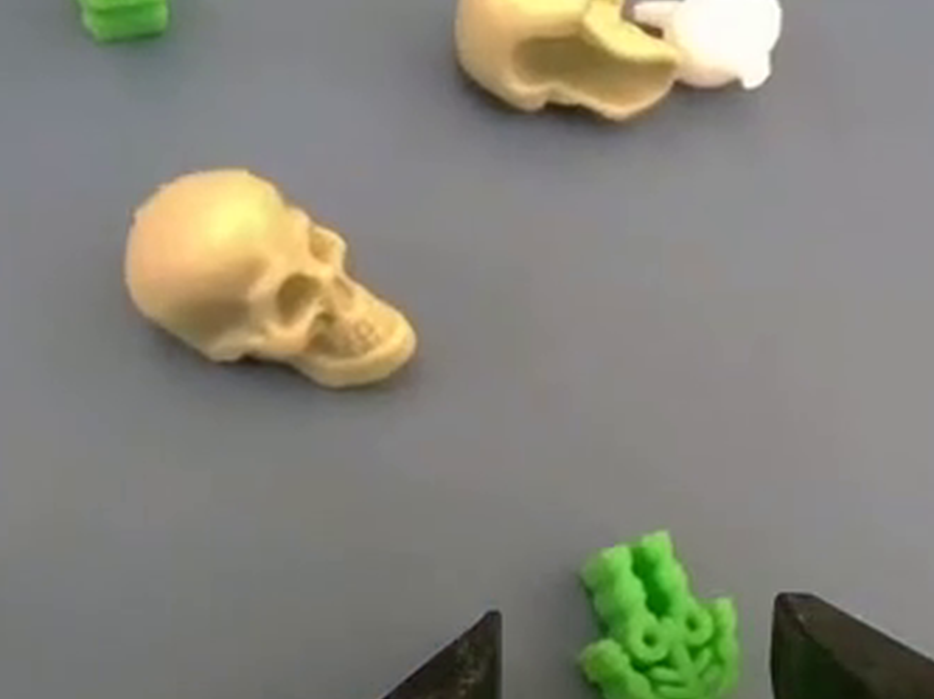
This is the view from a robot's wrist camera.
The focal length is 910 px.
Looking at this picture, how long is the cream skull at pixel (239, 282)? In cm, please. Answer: That's around 3.5 cm.
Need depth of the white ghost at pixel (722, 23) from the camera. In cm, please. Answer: The depth is 14.8 cm.
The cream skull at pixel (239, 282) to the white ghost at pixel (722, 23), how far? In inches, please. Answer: Close to 3.7 in.
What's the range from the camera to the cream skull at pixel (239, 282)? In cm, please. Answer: Somewhere near 10.3 cm.
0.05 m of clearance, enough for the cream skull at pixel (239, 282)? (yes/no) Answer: yes
